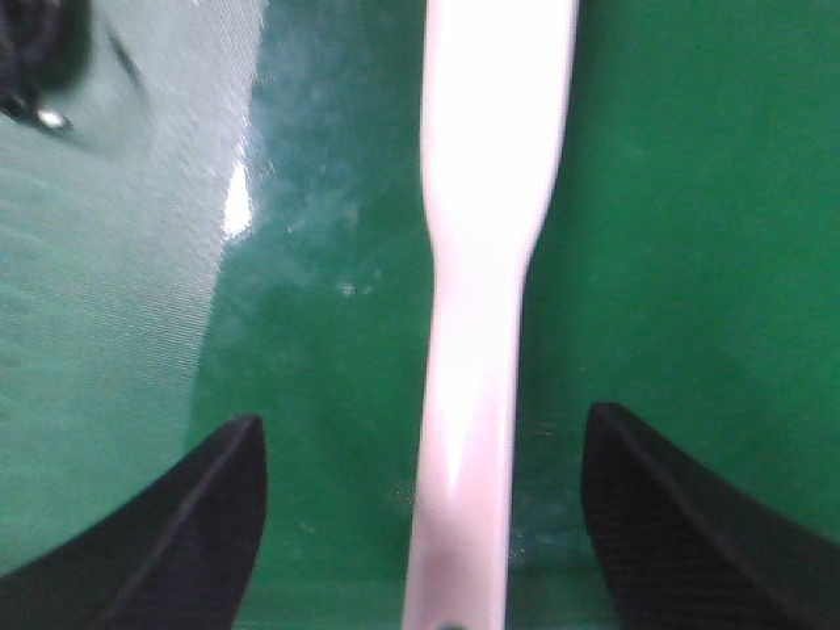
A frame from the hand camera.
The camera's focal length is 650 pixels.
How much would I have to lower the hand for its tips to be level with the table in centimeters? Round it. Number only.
12
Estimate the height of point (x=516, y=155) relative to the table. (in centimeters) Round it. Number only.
6
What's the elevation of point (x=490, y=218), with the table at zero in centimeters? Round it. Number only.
6
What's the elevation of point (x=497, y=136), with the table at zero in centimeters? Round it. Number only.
6
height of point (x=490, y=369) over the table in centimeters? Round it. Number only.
7
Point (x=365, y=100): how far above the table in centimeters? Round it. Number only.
0
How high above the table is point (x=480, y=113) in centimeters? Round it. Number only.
6
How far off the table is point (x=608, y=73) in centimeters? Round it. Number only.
0
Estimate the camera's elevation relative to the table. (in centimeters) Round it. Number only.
24
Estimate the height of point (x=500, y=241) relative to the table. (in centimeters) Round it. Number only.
6
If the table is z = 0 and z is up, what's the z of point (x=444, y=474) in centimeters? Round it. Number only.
7
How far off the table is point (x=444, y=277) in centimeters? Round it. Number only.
6
